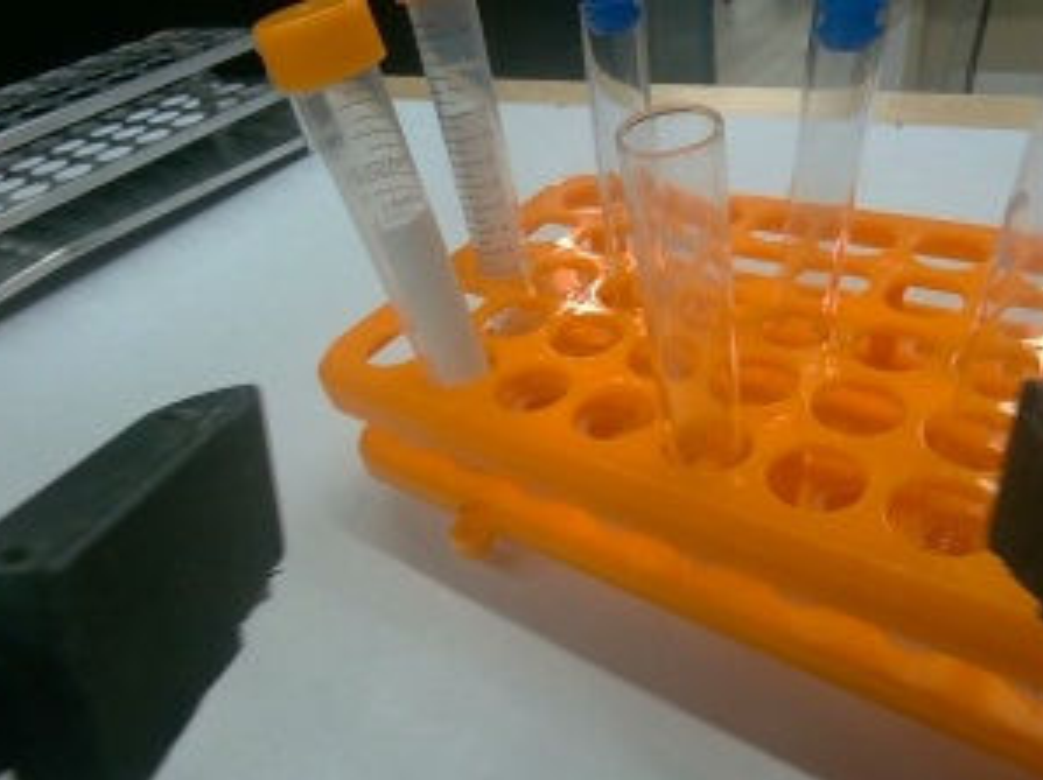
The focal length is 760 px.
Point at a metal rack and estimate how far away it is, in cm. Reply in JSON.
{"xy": [1, 183], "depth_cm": 36.6}
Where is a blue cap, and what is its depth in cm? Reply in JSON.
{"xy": [852, 40], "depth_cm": 14.1}
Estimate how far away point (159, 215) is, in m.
0.406
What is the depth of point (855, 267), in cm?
19.5
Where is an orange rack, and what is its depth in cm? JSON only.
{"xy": [810, 550], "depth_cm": 13.0}
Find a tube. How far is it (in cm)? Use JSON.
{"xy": [701, 438], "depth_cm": 14.0}
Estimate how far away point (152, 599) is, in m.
0.066
